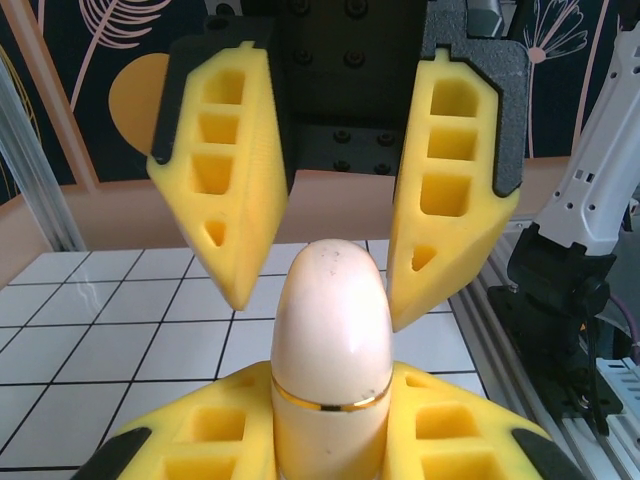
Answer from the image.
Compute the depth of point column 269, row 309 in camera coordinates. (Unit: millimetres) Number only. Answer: 557
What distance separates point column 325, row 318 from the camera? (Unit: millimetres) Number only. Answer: 67
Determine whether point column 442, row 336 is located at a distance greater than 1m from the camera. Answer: no
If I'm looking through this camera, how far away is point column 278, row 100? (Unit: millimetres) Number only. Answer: 118
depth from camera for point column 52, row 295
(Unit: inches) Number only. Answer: 24.2
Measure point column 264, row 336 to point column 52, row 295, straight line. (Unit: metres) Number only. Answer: 0.364
